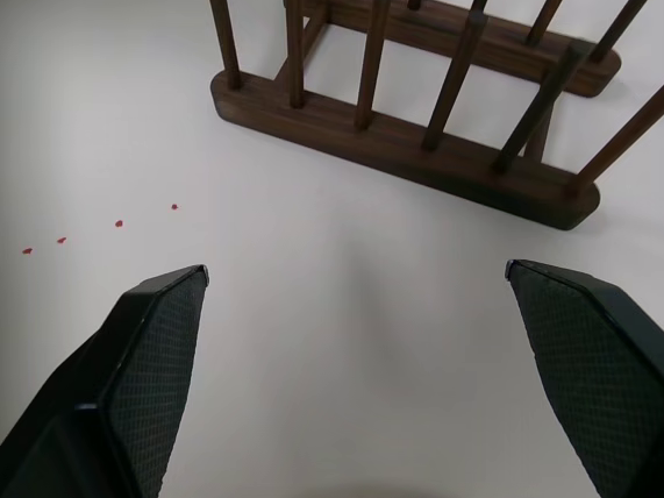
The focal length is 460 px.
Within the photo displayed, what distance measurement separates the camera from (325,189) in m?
0.240

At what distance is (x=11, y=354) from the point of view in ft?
0.658

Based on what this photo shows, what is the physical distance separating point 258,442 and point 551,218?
0.171 metres

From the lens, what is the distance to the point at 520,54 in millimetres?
270

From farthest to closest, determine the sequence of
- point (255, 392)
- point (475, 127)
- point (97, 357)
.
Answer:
1. point (475, 127)
2. point (255, 392)
3. point (97, 357)

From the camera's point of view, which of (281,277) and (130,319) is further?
(281,277)

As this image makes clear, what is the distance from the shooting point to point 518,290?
106 millimetres

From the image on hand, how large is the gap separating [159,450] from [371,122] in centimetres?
20.2

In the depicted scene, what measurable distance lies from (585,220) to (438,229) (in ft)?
0.240

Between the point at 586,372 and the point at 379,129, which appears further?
the point at 379,129

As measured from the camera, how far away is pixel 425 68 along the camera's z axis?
276mm

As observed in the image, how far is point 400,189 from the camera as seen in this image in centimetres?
24.1

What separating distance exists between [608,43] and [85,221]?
0.964 ft

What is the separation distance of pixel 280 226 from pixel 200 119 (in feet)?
0.265

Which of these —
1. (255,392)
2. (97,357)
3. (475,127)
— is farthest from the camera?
(475,127)

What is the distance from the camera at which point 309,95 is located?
0.815ft

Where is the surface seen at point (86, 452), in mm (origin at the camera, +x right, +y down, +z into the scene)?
(-32, 27, 59)

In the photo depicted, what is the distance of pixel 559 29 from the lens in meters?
0.285

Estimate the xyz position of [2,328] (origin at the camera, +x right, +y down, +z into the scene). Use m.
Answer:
(-0.152, 0.037, 0.205)

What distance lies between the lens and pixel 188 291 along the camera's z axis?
0.297 feet

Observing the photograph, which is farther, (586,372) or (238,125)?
(238,125)

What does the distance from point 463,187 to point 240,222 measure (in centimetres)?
11.3

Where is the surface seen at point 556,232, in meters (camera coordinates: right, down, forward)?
(0.111, -0.008, 0.231)
